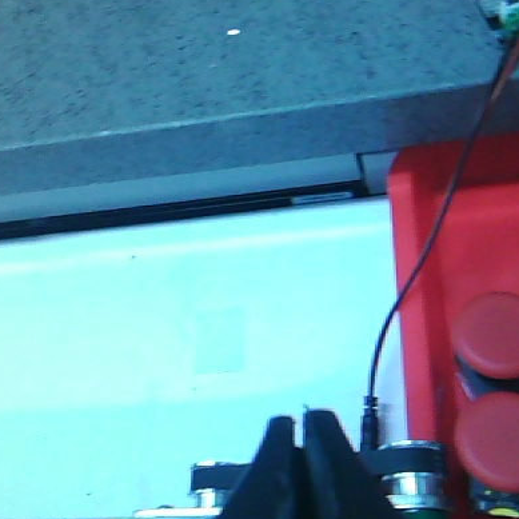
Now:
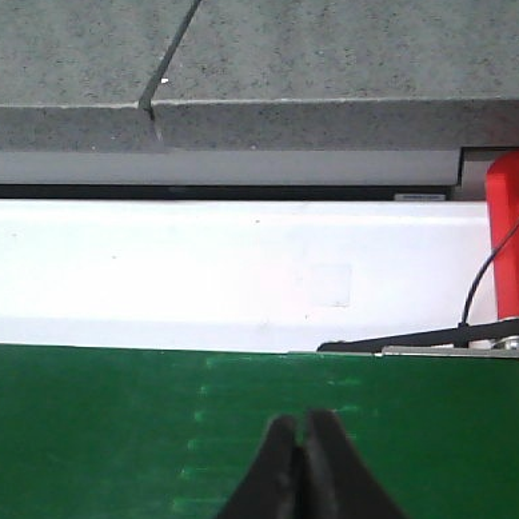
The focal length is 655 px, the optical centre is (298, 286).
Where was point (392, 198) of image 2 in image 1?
[290, 202]
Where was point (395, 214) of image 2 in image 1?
[294, 227]
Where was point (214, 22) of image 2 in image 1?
[19, 12]
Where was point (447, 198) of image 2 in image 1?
[355, 194]
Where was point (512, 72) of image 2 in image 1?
[393, 50]
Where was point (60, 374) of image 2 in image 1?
out of view
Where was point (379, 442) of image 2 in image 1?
out of view
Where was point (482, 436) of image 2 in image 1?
out of view
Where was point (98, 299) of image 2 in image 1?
out of view
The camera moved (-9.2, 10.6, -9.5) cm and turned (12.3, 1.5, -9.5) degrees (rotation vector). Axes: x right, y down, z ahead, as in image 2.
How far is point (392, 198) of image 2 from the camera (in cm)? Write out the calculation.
Match in image 1: (290, 202)
Lens distortion: small
Corrected for the turn = (290, 202) rotated by (-12.3, -1.5, 9.5) degrees = (275, 341)
Shift in y = 341 - 198 = 143 px
Pixels from centre = 341 - 286 = 55 px
Depth = (focal length * move down - pixels from centre * move ahead) / shift = (655 * 10.6 - 55 * (-9.5)) / 143 = (6943 - (-522.5)) / 143 = 7465.5 / 143 = 52.2 cm
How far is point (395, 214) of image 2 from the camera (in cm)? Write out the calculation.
Match in image 1: (294, 227)
Lens distortion: small
Corrected for the turn = (294, 227) rotated by (-12.3, -1.5, 9.5) degrees = (275, 366)
Shift in y = 366 - 214 = 152 px
Pixels from centre = 366 - 286 = 80 px
Depth = (focal length * move down - pixels from centre * move ahead) / shift = (655 * 10.6 - 80 * (-9.5)) / 152 = (6943 - (-760)) / 152 = 7703 / 152 = 50.7 cm
